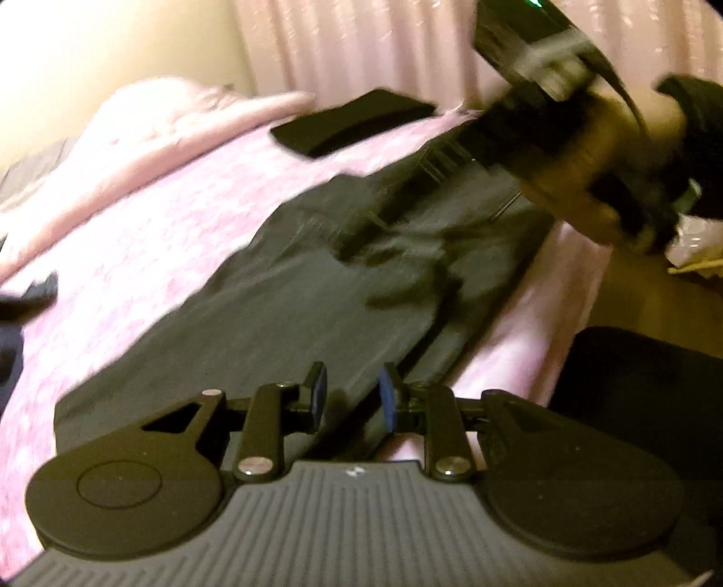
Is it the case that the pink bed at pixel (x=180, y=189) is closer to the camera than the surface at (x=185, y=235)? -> no
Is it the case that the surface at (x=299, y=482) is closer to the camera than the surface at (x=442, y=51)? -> yes
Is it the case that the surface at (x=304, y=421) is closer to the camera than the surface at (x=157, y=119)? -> yes
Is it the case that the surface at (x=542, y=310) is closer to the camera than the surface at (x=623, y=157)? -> no
